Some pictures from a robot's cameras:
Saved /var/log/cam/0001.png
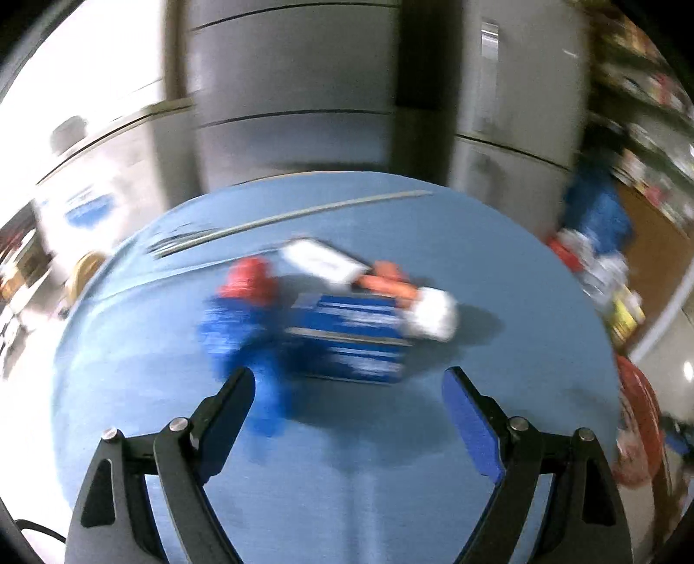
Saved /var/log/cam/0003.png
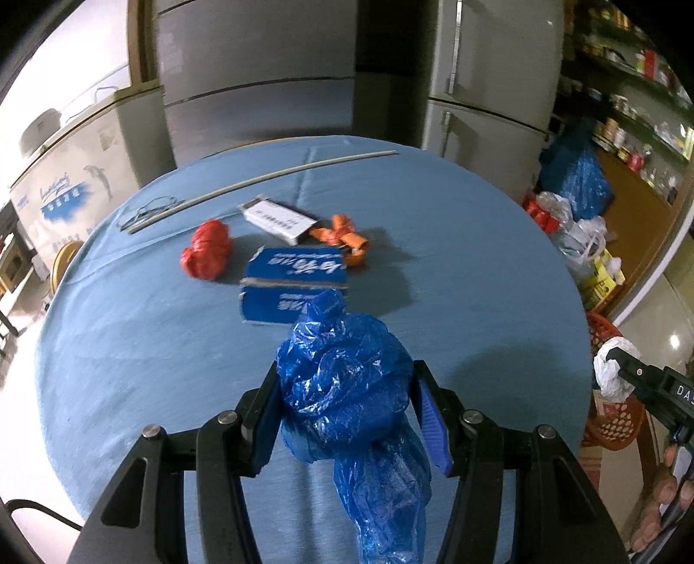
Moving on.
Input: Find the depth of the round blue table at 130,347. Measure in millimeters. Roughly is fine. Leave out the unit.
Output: 208
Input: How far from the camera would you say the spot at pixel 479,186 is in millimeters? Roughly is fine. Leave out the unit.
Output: 457
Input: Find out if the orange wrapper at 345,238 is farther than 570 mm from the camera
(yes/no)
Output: No
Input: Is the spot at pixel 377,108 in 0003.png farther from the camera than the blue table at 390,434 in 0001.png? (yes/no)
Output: Yes
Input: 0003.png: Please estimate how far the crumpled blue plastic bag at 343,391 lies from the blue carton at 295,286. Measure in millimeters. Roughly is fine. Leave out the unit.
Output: 139
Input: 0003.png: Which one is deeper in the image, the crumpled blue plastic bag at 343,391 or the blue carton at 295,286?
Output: blue carton
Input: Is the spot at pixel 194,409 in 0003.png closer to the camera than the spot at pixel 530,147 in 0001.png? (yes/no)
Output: Yes
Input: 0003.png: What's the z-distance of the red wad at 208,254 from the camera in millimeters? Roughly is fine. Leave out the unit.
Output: 248
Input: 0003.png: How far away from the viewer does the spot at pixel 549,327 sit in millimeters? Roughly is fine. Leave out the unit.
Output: 237
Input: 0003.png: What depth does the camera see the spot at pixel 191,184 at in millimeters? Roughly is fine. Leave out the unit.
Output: 441
